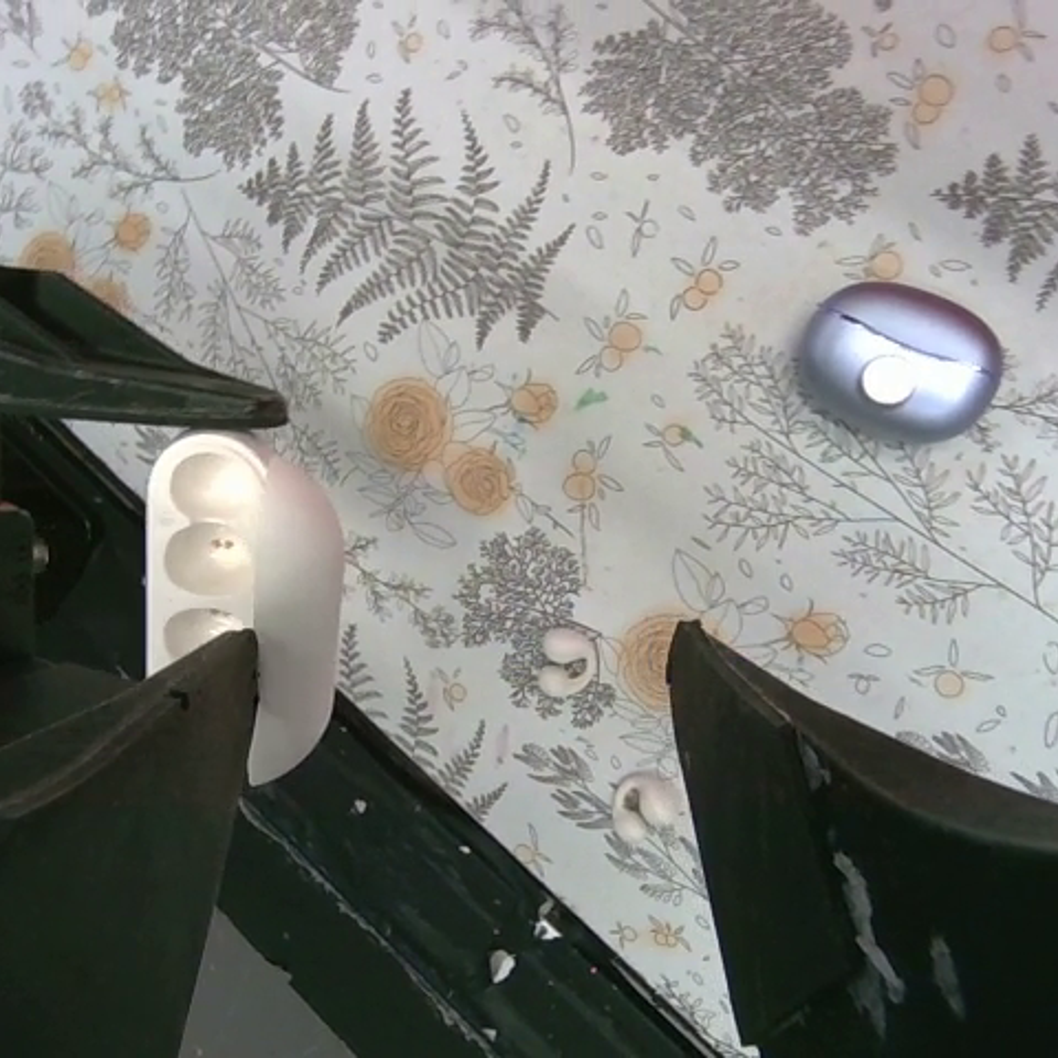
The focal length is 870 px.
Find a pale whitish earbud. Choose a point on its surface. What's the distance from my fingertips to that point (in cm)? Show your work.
Where the fingertips would meet: at (464, 650), depth ≈ 14.9 cm
Pale whitish earbud: at (644, 799), depth ≈ 33.4 cm
Forward = object depth - fingertip depth = 33.4 - 14.9 = 18.5 cm
Right of the fingertips ≈ 6.8 cm
Down from the fingertips ≈ 8.2 cm
Distance = √(forward² + right² + down²) = √(18.5² + 6.8² + 8.2²) = 21.3 cm
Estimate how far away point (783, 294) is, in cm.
31.7
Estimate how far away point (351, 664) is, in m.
0.39
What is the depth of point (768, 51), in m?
0.31
